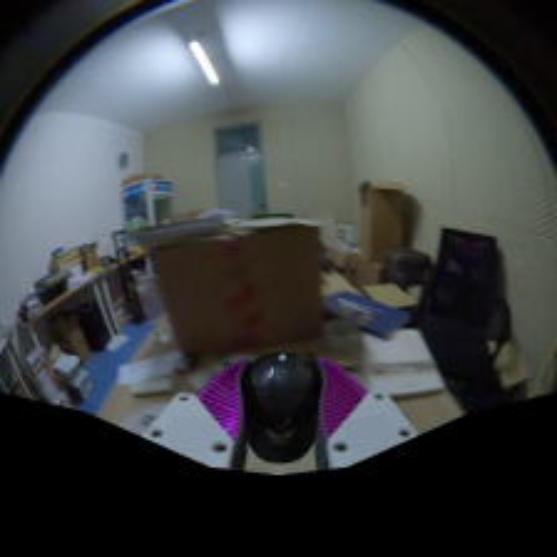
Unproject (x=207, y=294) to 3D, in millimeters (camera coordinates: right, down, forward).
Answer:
(-170, 40, 502)

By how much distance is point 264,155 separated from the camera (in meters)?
3.368

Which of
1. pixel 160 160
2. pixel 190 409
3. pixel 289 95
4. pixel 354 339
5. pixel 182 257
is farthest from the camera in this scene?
pixel 160 160

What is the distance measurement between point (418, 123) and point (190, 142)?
370.5cm

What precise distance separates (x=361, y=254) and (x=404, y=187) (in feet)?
3.029

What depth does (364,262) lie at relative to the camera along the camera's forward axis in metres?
2.239

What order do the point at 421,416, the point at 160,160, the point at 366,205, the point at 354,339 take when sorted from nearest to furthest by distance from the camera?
the point at 421,416, the point at 354,339, the point at 366,205, the point at 160,160

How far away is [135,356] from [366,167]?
3.474 meters

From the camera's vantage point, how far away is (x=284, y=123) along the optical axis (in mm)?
3166

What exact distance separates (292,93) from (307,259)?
3793 mm

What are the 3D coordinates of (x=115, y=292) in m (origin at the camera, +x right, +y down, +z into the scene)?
(-2.115, 0.185, 2.222)

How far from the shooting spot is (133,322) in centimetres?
219.3

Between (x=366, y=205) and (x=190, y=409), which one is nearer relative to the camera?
(x=190, y=409)

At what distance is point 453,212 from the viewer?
4.139 feet

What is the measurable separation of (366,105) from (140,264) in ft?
13.263

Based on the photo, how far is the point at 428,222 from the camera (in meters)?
1.640

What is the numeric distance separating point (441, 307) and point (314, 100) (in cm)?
395.9

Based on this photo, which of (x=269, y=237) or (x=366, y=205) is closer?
(x=269, y=237)

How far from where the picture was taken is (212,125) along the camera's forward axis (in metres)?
3.138

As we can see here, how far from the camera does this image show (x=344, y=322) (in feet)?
1.915

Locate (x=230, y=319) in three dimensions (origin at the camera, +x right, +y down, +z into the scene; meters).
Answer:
(-0.123, 0.105, 0.533)

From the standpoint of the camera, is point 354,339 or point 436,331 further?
point 436,331

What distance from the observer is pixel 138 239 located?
0.475 meters
